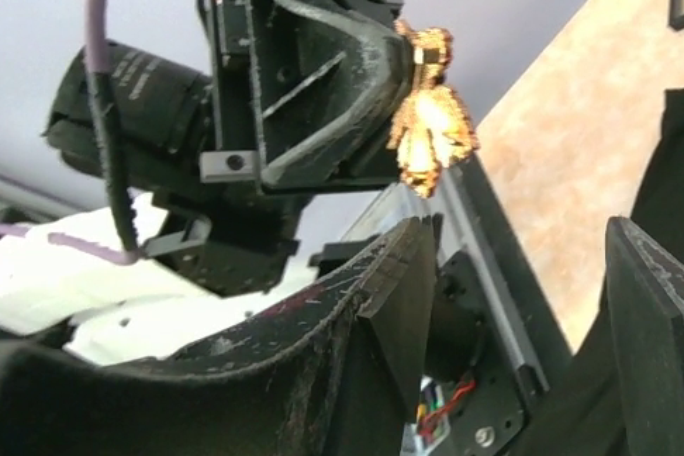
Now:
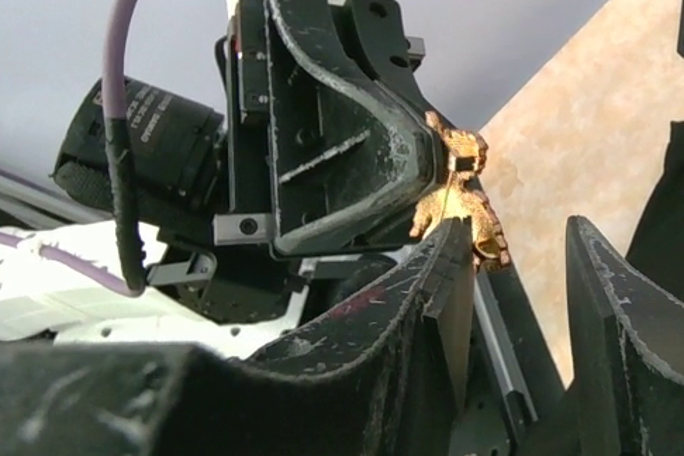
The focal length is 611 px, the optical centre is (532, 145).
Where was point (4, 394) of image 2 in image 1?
on the gripper
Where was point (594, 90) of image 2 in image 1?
[590, 71]
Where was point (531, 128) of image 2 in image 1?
[531, 113]
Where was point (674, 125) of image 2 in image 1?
[668, 93]
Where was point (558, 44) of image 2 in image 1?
[554, 33]
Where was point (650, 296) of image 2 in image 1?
on the gripper
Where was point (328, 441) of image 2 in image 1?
on the gripper
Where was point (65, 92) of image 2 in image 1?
hidden
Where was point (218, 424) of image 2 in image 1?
on the gripper
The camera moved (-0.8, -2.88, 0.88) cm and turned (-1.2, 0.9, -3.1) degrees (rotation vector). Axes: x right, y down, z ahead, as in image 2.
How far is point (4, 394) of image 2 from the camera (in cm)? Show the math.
In image 1: it moves with the camera, so can't triangulate
Depth ≈ 3.2 cm
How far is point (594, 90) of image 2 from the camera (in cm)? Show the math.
In image 1: (590, 71)
Lens distortion: small
Corrected for the turn = (590, 71) rotated by (1.2, -0.9, 3.1) degrees = (585, 61)
Parallax in y = 61 - 90 = -29 px
Pixels from centre = 61 - 145 = -84 px
Depth = (focal length × move down - pixels from centre × move ahead) / parallax = (611 × (-2.88) - (-84) × 0.88) / (-29) = (-1759.68 - (-73.92)) / (-29) = -1685.76 / (-29) = 58.1 cm
